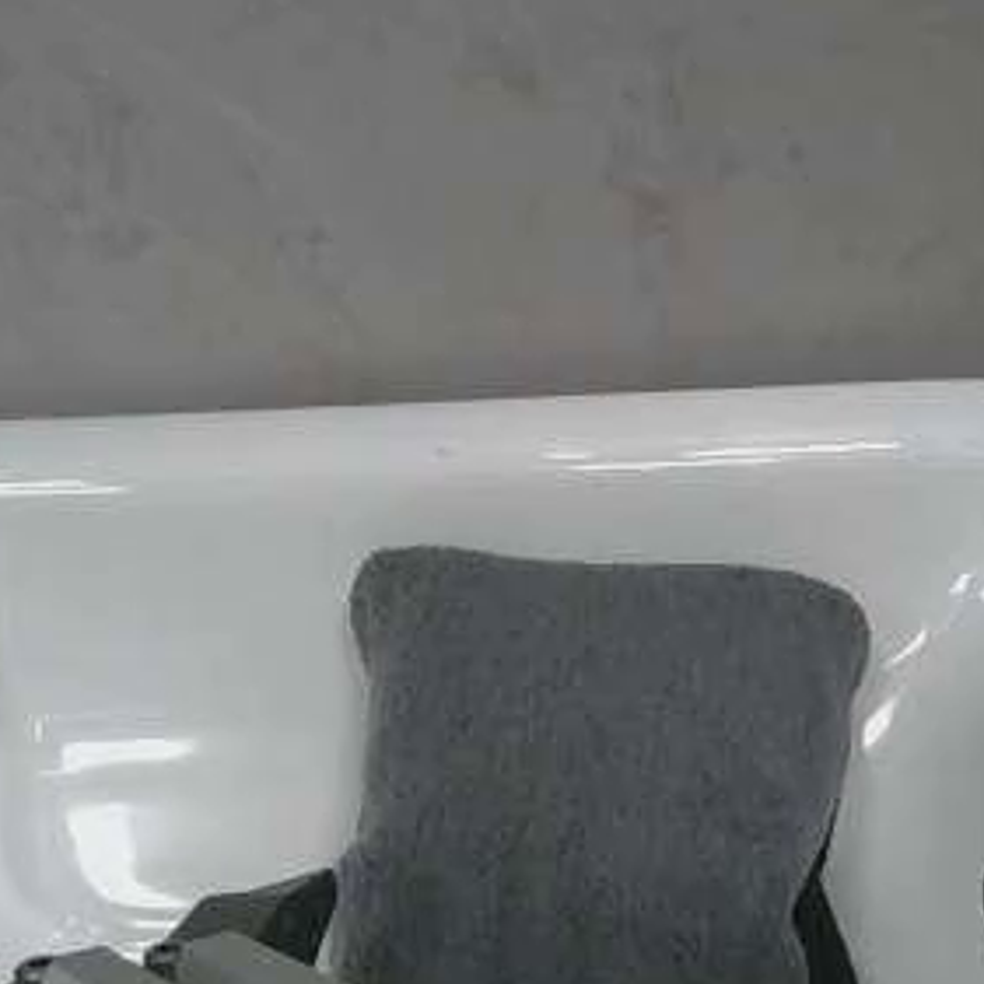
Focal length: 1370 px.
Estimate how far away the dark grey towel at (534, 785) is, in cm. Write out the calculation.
Physical size ≈ 8.2 cm
Edge pixels: (368, 774), (836, 805)
Size in the image = √((836 - 368)² + (805 - 774)²) = 469 px
Distance = focal length × physical size / size in the image = 1370 × 8.2 / 469 = 24.0 cm
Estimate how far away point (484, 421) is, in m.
0.283
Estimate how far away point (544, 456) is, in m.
0.280
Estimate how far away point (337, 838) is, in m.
0.276
